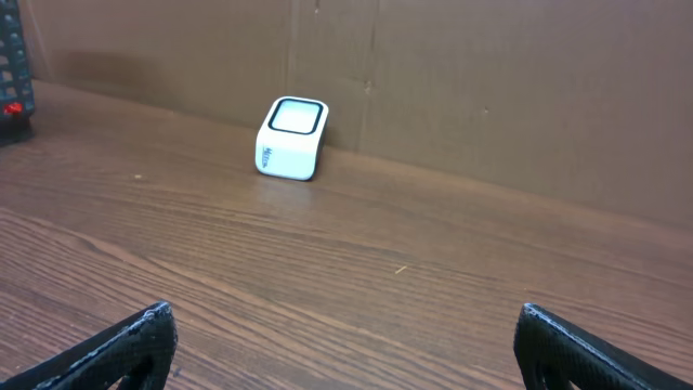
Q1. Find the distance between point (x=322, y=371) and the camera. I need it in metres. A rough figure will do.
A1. approx. 0.26m

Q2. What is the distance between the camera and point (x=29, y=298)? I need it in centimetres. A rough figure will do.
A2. approx. 29cm

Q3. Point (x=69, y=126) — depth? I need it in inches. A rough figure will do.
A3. approx. 24in

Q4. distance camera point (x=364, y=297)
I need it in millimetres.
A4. approx. 333mm

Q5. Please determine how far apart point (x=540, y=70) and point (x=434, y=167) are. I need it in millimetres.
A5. approx. 210mm

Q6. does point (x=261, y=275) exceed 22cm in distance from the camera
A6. yes

